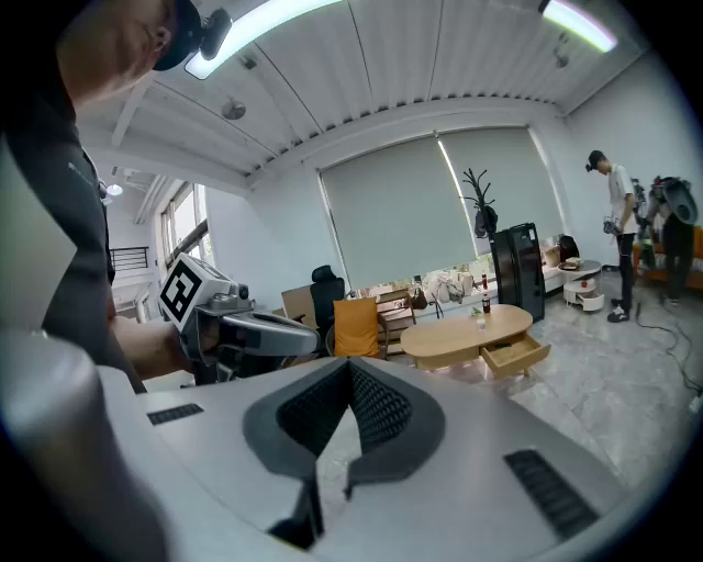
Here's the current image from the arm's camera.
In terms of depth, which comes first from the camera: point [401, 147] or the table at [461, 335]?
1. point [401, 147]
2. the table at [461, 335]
2

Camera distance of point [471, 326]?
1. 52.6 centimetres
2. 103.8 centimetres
2

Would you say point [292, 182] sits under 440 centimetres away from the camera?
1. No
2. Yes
2

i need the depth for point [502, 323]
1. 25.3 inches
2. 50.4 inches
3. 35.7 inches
3

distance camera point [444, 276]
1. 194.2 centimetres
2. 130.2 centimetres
1

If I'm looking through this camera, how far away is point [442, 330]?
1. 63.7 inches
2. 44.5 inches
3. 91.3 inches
2

